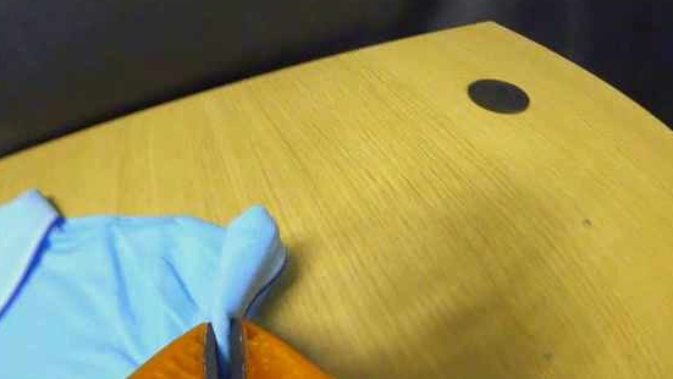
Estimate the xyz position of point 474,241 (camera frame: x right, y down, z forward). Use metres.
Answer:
(0.079, 0.033, 0.210)

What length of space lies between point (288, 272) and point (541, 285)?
14.0 cm

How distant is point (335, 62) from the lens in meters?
0.36

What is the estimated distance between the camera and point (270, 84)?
0.33m

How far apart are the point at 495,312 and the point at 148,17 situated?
1.100 feet

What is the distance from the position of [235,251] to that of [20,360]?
0.14 m

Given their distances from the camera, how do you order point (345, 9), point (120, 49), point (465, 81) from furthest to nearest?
point (345, 9)
point (465, 81)
point (120, 49)

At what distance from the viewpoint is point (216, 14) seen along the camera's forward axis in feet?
0.95

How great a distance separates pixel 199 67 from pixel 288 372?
11.98 inches

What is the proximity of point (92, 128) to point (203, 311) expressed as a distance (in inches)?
9.19

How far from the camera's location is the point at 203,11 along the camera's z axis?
28.3 centimetres

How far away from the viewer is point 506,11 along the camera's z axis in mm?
477

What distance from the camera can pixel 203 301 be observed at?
181 millimetres

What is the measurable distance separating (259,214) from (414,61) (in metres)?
0.26

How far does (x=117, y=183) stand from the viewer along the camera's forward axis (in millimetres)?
245

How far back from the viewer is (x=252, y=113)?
0.30 m

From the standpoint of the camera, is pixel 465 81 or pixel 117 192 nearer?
pixel 117 192

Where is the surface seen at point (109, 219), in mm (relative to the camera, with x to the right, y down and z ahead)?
(-143, 24, 218)

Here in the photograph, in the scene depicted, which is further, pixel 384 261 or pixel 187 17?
pixel 187 17

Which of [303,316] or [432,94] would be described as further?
[432,94]

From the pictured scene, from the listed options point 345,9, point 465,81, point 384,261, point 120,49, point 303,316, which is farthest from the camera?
point 345,9

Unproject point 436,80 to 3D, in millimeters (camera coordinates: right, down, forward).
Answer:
(94, -105, 328)

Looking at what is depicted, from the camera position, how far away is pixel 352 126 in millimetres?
285
